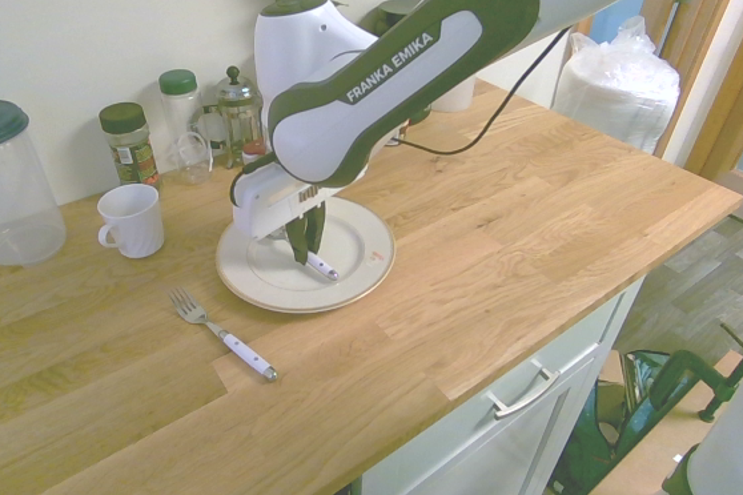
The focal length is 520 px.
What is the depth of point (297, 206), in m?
0.651
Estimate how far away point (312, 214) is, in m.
0.699
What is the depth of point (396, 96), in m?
0.399
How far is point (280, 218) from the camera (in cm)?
63.8
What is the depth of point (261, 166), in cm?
59.2
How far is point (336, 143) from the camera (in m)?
0.437
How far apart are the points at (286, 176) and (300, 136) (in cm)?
16.9
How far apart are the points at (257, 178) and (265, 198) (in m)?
0.026
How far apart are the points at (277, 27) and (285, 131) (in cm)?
12.3
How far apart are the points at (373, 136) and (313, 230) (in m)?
0.309
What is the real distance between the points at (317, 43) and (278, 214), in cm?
21.4
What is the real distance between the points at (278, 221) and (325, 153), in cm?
21.3
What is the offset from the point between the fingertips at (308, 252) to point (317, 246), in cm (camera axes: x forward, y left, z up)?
-0.8, -1.4, 0.8
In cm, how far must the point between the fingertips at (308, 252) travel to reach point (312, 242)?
2.0
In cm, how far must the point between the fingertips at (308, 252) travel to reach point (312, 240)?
2.5
